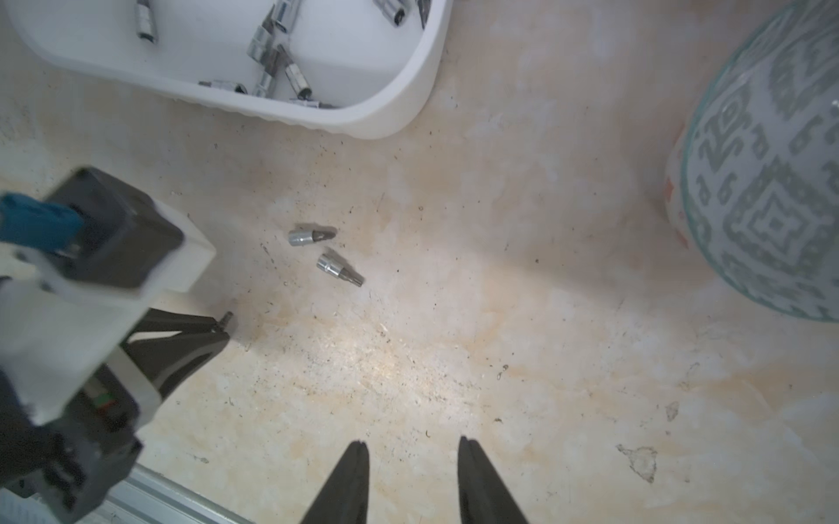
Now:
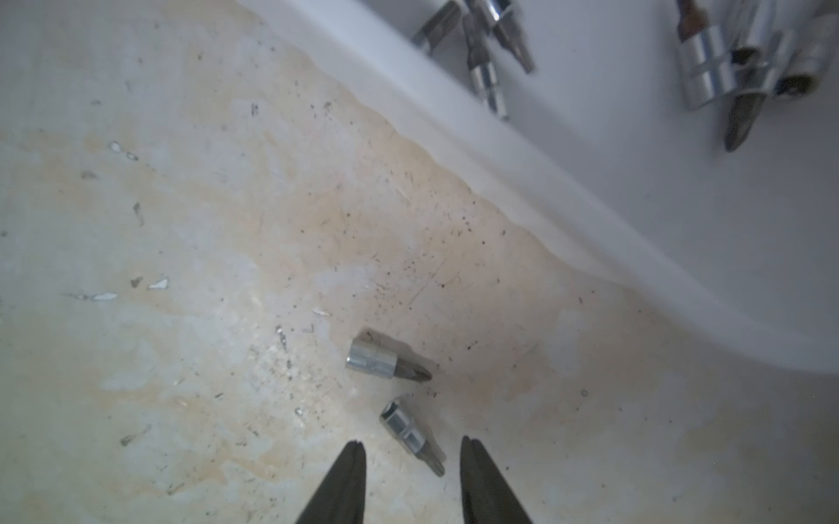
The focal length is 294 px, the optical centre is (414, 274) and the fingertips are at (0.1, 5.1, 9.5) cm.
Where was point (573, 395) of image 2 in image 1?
[415, 212]
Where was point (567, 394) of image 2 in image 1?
[412, 213]
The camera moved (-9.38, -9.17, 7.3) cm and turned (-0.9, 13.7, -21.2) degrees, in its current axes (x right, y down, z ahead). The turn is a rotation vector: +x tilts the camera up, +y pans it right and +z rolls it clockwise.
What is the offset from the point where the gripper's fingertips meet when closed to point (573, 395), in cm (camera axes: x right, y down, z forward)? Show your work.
In image 1: (415, 212)
Lens distortion: small
Without the rotation = (415, 212) rotated by (0.9, -13.7, 21.2) degrees = (369, 198)
Shift in x = 369 − 573 = -204 px
Pixels from centre = 369 − 414 = -45 px
Depth = (focal length × move right − pixels from centre × move ahead) / shift = (294 × (-9.38) − (-45) × 7.3) / (-204) = (-2757.72 − (-328.5)) / (-204) = -2429.22 / (-204) = 11.9 cm
Right of the camera ≈ 6.4 cm
Down from the camera ≈ 4.6 cm
Offset = (right, down, depth) − fingertips = (6.4, 4.6, 11.9) − (0.1, 5.1, 9.5) = (6.3, -0.5, 2.4) cm
Between the fingers? no
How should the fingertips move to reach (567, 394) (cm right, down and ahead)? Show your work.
In image 1: (412, 213)
Lens distortion: small
Without the rotation = (412, 213) rotated by (0.9, -13.7, 21.2) degrees = (366, 197)
Shift in x = 366 − 567 = -201 px
Pixels from centre = 366 − 414 = -48 px
Depth = (focal length × move right − pixels from centre × move ahead) / shift = (294 × (-9.38) − (-48) × 7.3) / (-201) = (-2757.72 − (-350.4)) / (-201) = -2407.32 / (-201) = 12.0 cm
Right of the camera ≈ 6.3 cm
Down from the camera ≈ 4.6 cm
Offset = (right, down, depth) − fingertips = (6.3, 4.6, 12.0) − (0.1, 5.1, 9.5) = (6.2, -0.5, 2.5) cm
Between the fingers? no
